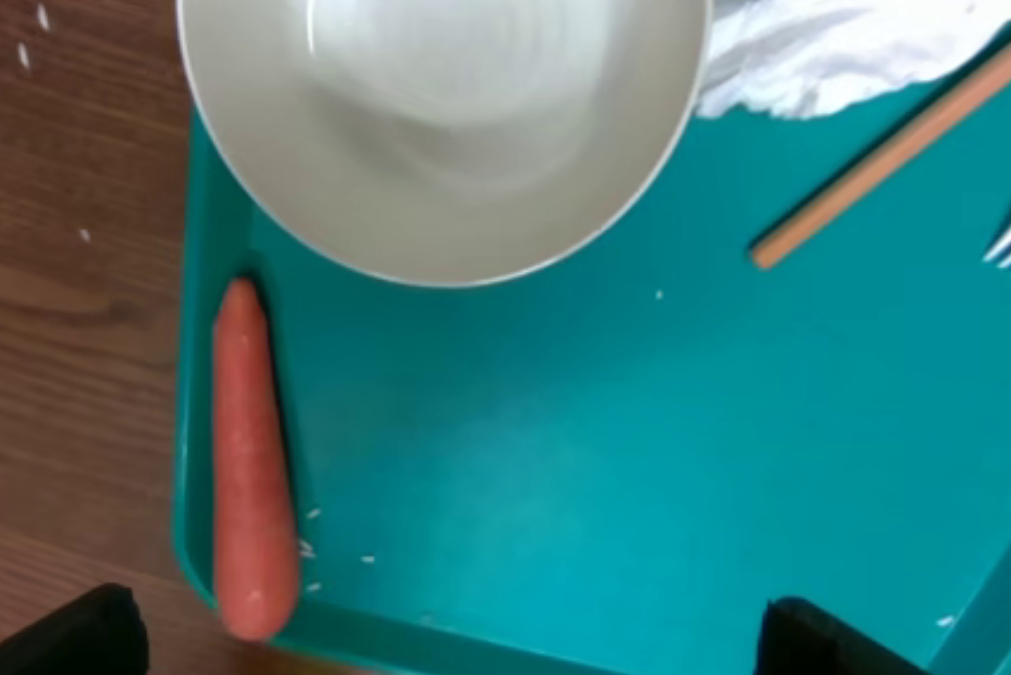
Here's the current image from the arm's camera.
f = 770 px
The breadth of the orange carrot is about 2.4 cm.
In this photo, of the orange carrot and the small white bowl, the more distant one is the orange carrot.
